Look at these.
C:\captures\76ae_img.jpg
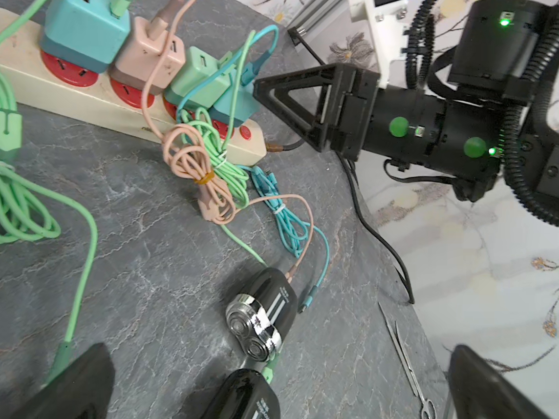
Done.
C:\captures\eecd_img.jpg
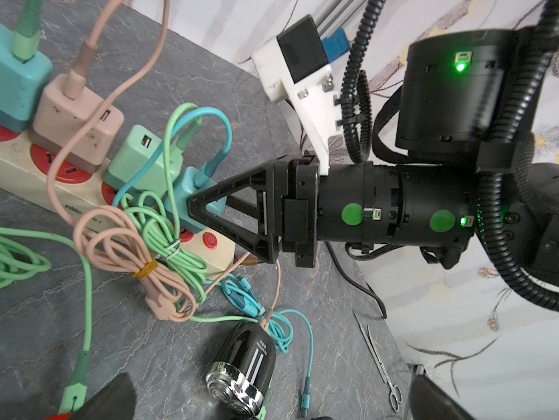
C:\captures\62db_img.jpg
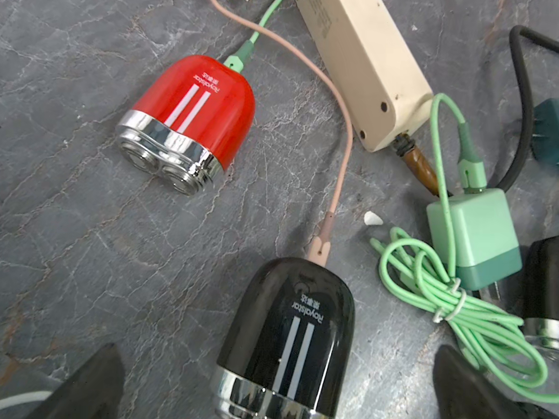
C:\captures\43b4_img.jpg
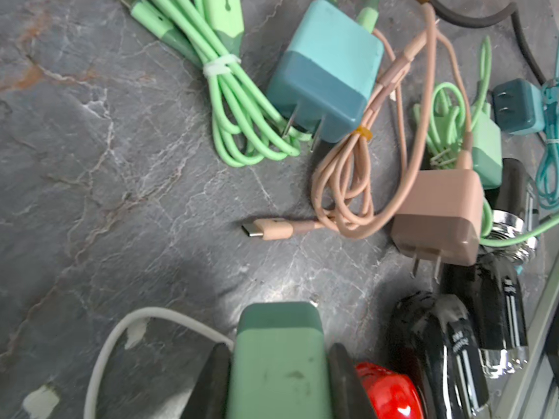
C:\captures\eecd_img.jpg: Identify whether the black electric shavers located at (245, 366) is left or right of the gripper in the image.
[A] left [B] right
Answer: A
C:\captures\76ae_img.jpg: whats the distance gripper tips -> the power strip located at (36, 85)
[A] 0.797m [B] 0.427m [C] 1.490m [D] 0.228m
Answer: D
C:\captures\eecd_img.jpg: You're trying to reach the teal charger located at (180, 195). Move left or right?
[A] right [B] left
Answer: B
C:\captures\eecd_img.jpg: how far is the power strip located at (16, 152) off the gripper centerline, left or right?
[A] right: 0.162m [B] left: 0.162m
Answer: B
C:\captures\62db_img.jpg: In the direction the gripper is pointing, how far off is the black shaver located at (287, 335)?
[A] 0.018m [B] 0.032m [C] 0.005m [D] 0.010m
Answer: B
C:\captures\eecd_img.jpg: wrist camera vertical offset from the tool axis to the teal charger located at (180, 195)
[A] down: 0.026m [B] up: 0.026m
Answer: B
